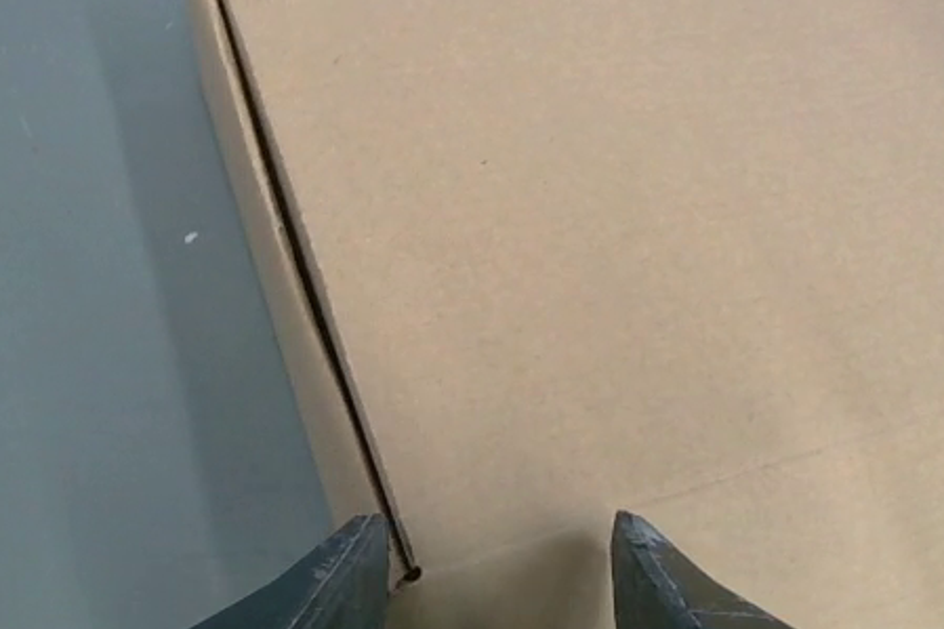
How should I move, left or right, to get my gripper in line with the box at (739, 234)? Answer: right
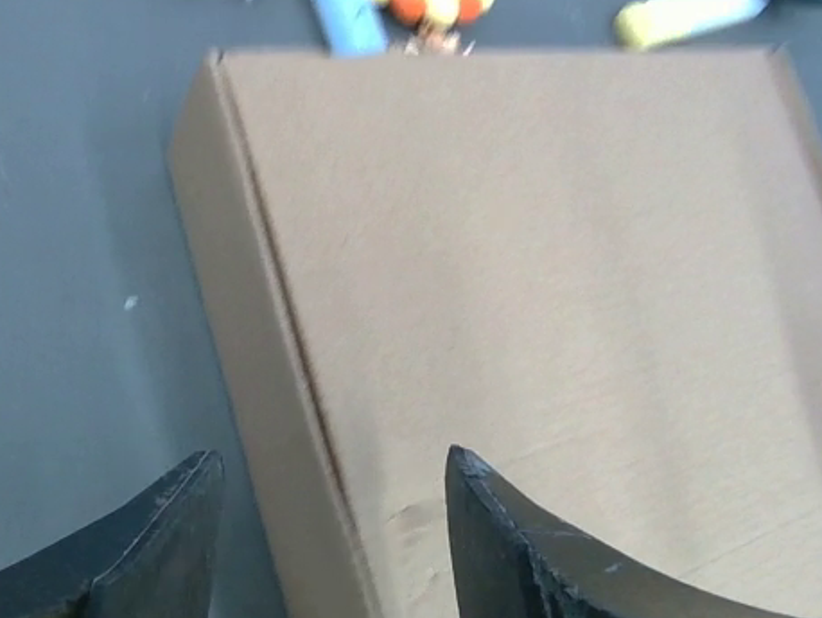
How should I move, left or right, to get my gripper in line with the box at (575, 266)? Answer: right
